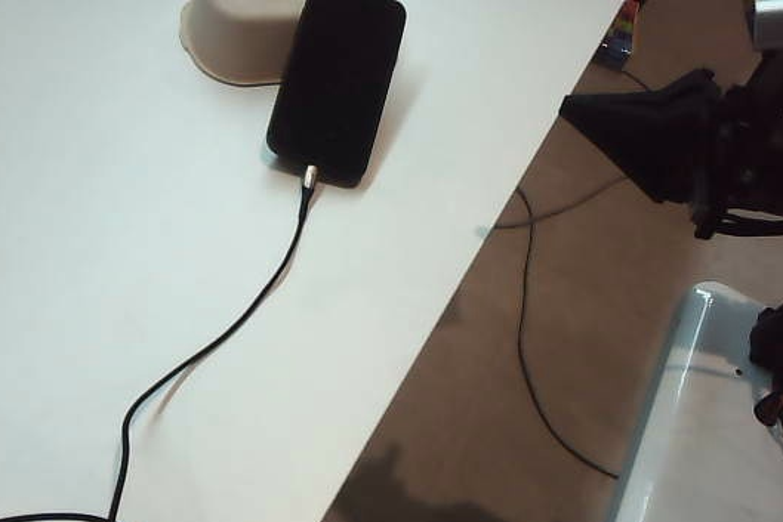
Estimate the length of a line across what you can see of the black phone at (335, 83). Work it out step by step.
Real span ≈ 8.1 cm
Endpoints: (285, 70), (385, 97)
Apparent span = √((385 - 285)² + (97 - 70)²) = 104 px
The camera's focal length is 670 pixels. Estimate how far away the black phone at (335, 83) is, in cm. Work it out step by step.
Depth = focal length · real span / apparent span = 670 · 8.1 / 104 = 52.2 cm
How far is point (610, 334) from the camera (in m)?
1.451
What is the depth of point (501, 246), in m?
1.502
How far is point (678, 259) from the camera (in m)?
1.595
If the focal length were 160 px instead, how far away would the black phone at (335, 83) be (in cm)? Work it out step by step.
Depth = focal length · real span / apparent span = 160 · 8.1 / 104 = 12.5 cm
